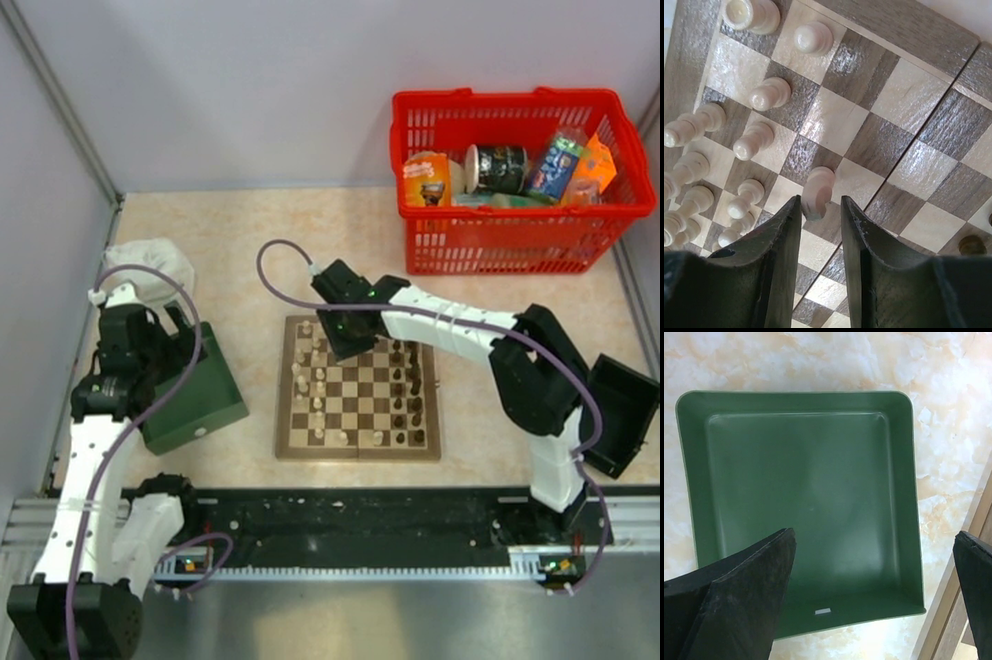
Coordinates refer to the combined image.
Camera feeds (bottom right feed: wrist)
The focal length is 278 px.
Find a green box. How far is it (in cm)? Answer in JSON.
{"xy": [796, 502], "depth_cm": 27.7}
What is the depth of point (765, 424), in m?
0.26
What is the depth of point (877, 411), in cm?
28.5
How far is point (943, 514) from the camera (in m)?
0.32
